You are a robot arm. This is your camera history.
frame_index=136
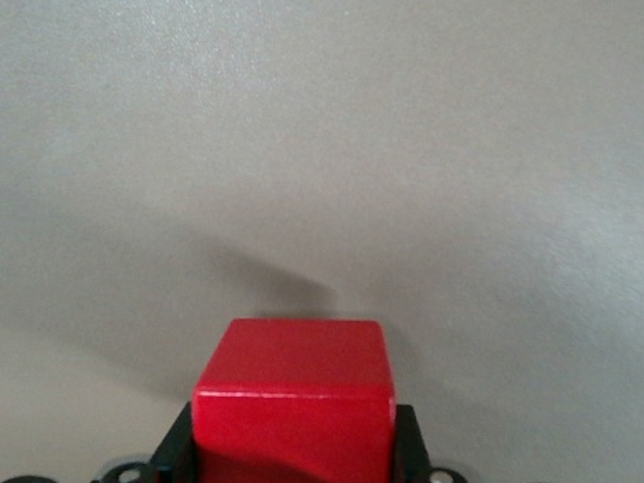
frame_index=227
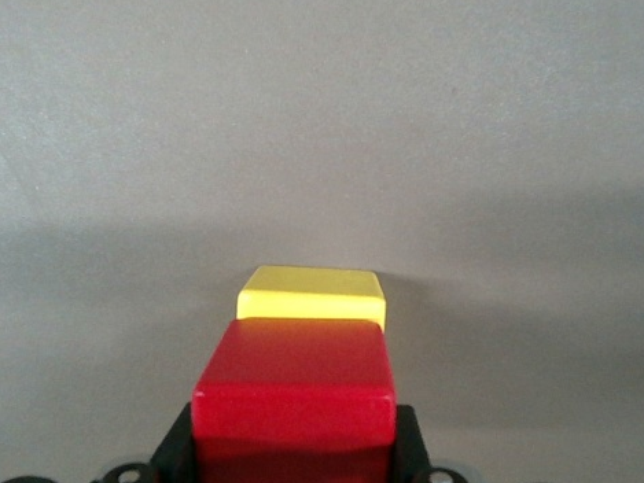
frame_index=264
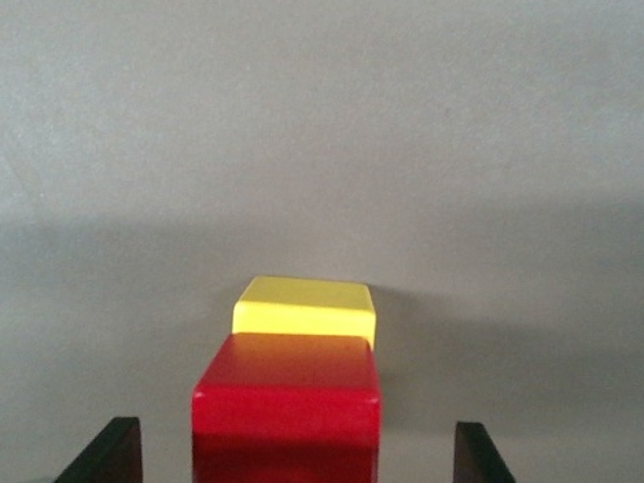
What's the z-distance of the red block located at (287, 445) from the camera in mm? Depth: 143 millimetres.
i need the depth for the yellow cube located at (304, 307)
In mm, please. 190 millimetres from the camera.
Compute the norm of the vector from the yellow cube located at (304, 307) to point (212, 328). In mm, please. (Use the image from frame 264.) Best guess: 69 millimetres.
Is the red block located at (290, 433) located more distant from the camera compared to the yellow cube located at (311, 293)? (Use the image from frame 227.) No.
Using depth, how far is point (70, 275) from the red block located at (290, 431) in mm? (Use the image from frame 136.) It comes to 114 millimetres.
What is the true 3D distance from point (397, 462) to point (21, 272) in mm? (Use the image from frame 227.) Around 188 millimetres, point to point.
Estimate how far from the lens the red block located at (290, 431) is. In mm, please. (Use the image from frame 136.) It's 127 millimetres away.
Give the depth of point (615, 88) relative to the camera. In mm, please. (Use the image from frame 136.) I'd estimate 181 millimetres.
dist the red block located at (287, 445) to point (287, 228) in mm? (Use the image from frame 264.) Estimated: 110 millimetres.
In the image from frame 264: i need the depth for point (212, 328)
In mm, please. Roughly 241 millimetres.
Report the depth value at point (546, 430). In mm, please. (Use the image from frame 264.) About 240 millimetres.
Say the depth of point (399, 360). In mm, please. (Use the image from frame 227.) The depth is 232 millimetres.
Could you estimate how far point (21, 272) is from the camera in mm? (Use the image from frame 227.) Somewhere near 234 millimetres.
